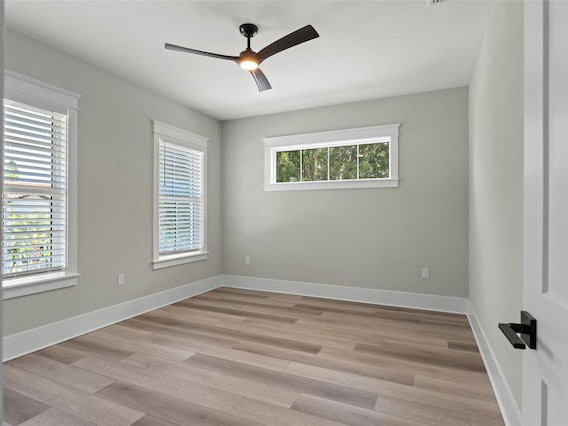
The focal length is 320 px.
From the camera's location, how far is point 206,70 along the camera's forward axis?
11.1 ft

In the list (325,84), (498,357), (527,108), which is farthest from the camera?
(325,84)

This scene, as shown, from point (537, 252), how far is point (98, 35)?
3387 mm

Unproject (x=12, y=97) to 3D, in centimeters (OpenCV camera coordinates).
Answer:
(-223, -95, 264)

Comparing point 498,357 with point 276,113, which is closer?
point 498,357

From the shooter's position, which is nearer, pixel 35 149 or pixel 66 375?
pixel 66 375

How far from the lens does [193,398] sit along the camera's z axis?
6.75 ft

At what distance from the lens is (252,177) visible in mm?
5048

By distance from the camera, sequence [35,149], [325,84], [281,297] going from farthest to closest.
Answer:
1. [281,297]
2. [325,84]
3. [35,149]

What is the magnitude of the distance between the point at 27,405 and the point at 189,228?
284 cm

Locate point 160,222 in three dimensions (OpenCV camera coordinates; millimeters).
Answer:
(-1595, 123, 4140)

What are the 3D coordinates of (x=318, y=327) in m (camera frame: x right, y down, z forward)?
(0.36, 1.20, 3.33)

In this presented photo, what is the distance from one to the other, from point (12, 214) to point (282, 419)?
2.64 metres

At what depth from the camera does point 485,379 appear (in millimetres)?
2258

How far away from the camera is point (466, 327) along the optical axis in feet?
10.8

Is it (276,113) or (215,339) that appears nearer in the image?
(215,339)

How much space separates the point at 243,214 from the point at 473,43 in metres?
3.62

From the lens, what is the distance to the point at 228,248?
206 inches

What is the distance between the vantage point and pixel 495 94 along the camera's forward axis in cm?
223

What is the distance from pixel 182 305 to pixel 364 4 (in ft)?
12.5

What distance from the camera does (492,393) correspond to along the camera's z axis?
208cm

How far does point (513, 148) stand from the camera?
1.78 meters

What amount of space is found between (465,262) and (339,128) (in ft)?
7.69
